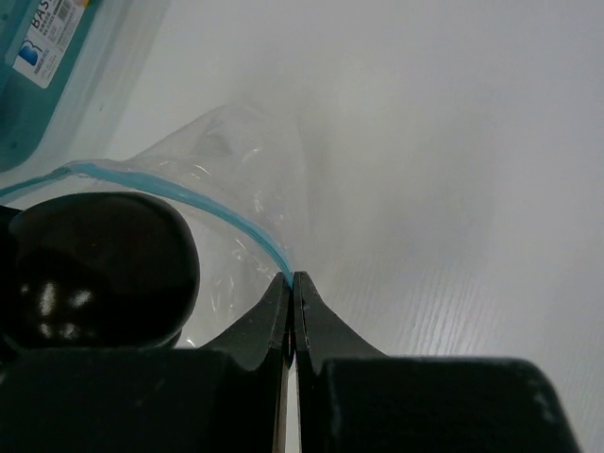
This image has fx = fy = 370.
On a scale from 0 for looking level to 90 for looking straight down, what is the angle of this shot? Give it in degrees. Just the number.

80

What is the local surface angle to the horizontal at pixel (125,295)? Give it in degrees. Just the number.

41

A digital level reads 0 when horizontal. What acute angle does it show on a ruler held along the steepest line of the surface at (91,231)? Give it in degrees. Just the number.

30

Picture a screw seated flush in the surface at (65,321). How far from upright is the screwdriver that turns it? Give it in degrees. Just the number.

14

